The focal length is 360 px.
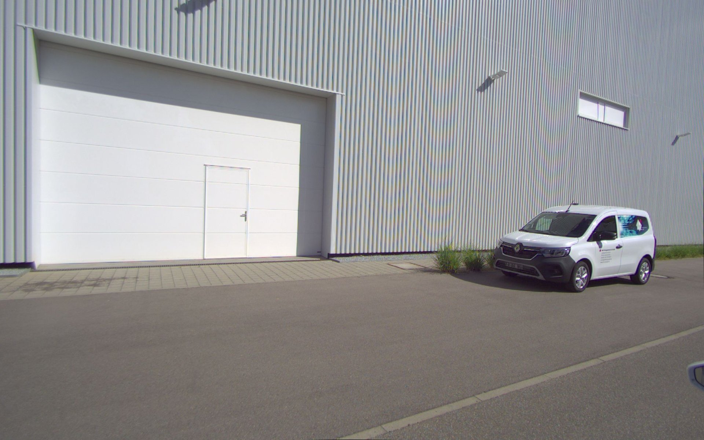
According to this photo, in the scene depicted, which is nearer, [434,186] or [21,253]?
[21,253]

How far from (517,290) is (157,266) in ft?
24.8

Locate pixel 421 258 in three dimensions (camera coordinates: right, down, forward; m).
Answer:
(1.96, 1.01, 10.59)

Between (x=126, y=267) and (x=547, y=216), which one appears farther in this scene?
(x=547, y=216)

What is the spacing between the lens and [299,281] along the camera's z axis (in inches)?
276

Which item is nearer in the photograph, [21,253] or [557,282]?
[21,253]

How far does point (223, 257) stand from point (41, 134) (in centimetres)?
440

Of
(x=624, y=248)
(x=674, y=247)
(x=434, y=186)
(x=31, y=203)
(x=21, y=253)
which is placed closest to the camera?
(x=21, y=253)

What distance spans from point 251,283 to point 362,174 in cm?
485

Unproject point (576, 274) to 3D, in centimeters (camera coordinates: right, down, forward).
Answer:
(468, 105, 760)

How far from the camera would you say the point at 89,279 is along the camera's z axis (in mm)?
6323

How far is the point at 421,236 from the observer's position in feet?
38.2

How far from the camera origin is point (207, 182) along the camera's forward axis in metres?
8.93

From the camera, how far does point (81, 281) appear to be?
20.3 feet

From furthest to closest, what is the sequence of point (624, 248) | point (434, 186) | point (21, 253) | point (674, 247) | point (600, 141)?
point (600, 141), point (674, 247), point (434, 186), point (624, 248), point (21, 253)

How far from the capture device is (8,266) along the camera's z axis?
22.4 feet

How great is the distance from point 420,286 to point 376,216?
12.9 ft

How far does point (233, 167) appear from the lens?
363 inches

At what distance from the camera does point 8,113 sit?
665cm

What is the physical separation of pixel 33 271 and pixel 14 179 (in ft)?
5.50

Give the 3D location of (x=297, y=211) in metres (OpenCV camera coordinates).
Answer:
(-1.61, -0.30, 10.16)

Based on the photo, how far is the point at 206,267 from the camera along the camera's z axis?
7945 millimetres

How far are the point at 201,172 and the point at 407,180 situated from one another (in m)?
5.84
